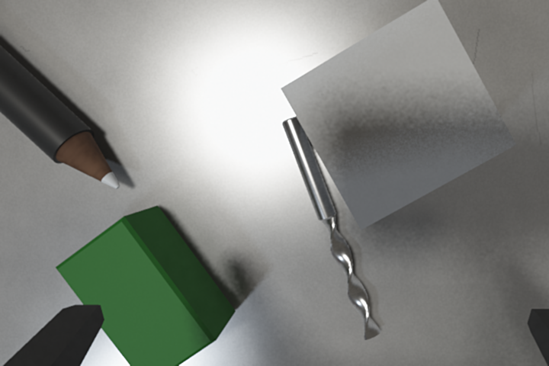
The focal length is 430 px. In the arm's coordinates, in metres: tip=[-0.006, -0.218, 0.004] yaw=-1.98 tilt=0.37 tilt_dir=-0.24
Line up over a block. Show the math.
Block: at (398, 113)
Going straight down, the gripper lands at: (329, 244)
Error right in the image ≈ 0.019 m
Error up in the image ≈ 0.044 m
Image right, in the arm's axes = (cos(yaw), sin(yaw)) = (cos(-1.98), sin(-1.98)) = (-0.398, -0.917)
Image up, in the arm's axes = (-sin(yaw), cos(yaw)) = (0.917, -0.398)
Move = error right × image right + error up × image up = 0.019 × (-0.398, -0.917) + 0.044 × (0.917, -0.398) = (0.033, -0.035) m
Goal = tip + move = (-0.006, -0.218) + (0.033, -0.035) = (0.027, -0.253) m
Distance to move = √(0.033² + (-0.035)²) = 0.048 m
Lined up to begin with (within 0.02 m)? 0.048 ≥ 0.02, so no
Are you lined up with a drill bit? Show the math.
Drill bit: at (328, 219)
Going straight down, the gripper lands at: (329, 244)
Error right in the image ≈ 0.000 m
Error up in the image ≈ 0.011 m
Image right, in the arm's axes = (cos(yaw), sin(yaw)) = (cos(-1.98), sin(-1.98)) = (-0.398, -0.917)
Image up, in the arm's axes = (-sin(yaw), cos(yaw)) = (0.917, -0.398)
Move = error right × image right + error up × image up = 0.000 × (-0.398, -0.917) + 0.011 × (0.917, -0.398) = (0.010, -0.004) m
Goal = tip + move = (-0.006, -0.218) + (0.010, -0.004) = (0.004, -0.222) m
Distance to move = √(0.010² + (-0.004)²) = 0.011 m
Lined up (within 0.02 m)? 0.011 < 0.02, so yes
